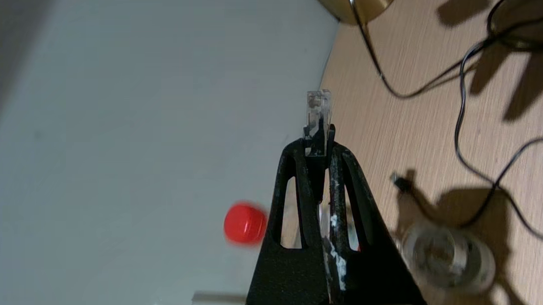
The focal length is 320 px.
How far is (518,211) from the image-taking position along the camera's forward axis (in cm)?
29.2

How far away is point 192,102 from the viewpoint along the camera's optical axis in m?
0.47

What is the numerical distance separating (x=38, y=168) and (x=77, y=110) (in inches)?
3.04

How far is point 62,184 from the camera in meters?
0.38

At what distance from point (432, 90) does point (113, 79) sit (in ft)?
1.33

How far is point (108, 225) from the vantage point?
407 millimetres

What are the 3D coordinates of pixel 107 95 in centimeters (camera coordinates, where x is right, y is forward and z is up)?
(-20.0, 40.1, 6.9)

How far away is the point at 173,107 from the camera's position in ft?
1.48

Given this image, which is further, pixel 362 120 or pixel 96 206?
pixel 362 120

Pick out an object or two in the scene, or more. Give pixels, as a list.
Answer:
- ethernet cable (318, 113)

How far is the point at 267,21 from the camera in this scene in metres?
0.54

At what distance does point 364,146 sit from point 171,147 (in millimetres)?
277

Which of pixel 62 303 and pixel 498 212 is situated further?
pixel 62 303

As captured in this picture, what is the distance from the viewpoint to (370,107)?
0.49 m

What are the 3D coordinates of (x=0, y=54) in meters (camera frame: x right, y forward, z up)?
(-0.275, 0.341, 0.099)

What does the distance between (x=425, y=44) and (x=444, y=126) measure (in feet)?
0.46

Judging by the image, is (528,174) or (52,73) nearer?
(528,174)

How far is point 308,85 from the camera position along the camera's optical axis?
595 millimetres
